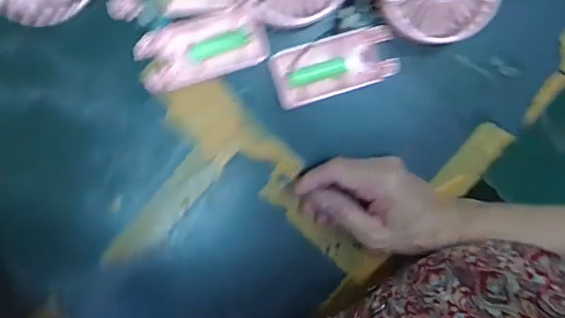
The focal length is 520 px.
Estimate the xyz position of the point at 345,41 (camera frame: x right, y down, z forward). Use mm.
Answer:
(51, -96, 421)

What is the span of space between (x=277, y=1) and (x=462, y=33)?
14.3 cm

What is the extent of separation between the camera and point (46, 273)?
44.2cm

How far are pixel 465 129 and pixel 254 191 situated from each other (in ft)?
0.616

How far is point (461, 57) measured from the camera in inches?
17.23

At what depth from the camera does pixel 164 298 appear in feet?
1.494

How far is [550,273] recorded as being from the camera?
298mm

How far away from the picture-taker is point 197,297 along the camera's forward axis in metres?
0.455

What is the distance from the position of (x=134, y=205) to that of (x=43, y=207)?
0.074 m

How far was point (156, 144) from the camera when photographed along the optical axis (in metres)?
0.433

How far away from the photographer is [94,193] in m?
0.437

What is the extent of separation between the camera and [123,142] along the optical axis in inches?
16.99

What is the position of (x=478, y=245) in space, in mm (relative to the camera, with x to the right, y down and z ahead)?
(138, 60, 362)

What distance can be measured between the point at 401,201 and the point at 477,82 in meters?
0.136

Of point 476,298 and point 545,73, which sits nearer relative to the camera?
point 476,298

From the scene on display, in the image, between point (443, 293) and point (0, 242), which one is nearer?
point (443, 293)

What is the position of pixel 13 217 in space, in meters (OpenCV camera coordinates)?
(-0.222, 0.048, 0.439)

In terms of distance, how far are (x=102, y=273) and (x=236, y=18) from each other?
23.8cm

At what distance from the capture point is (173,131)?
1.413 feet

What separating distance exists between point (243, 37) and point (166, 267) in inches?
8.03
